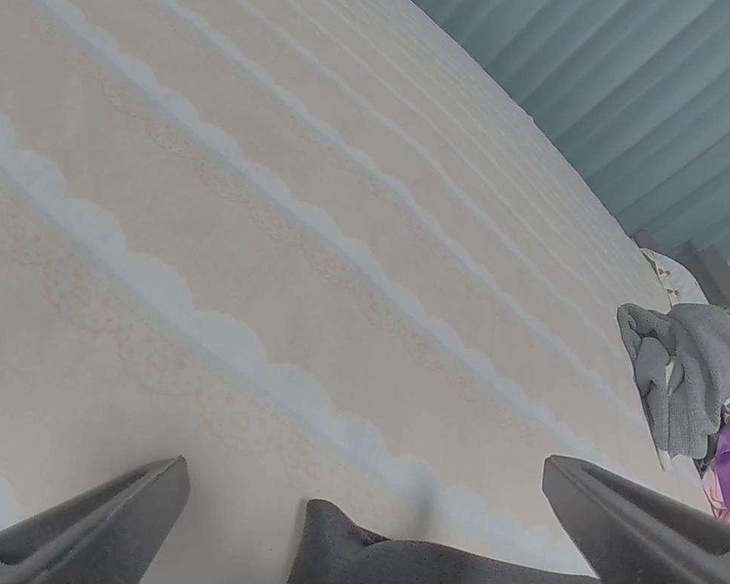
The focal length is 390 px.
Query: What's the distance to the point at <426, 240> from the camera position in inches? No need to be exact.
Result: 9 inches.
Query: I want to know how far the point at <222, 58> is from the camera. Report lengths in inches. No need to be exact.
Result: 8 inches.
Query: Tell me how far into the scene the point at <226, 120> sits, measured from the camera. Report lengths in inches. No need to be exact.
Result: 7 inches.
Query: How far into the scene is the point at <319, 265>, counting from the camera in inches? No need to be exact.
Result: 6 inches.
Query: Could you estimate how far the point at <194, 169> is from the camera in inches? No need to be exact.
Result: 6 inches.
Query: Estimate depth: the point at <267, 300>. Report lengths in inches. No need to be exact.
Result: 5 inches.
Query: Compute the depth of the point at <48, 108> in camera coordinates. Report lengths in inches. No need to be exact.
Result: 4 inches.
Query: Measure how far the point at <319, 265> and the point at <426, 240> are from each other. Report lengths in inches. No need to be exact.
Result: 4 inches.
